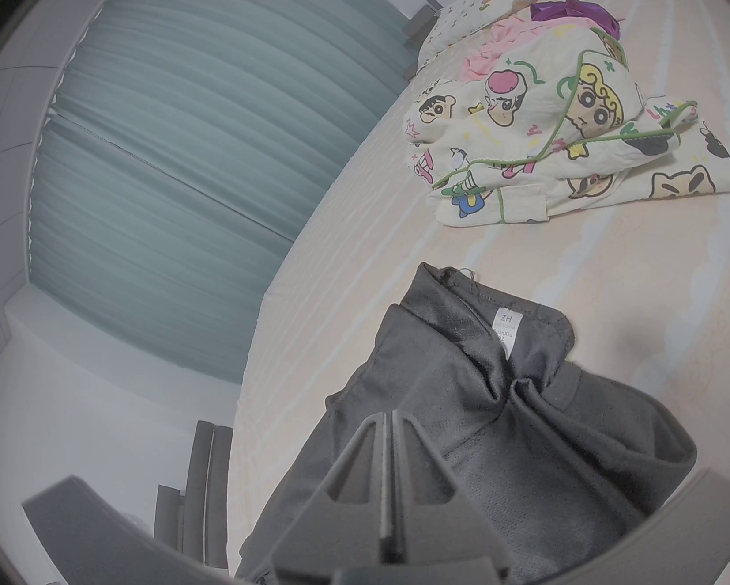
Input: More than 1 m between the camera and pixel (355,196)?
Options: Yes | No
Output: No
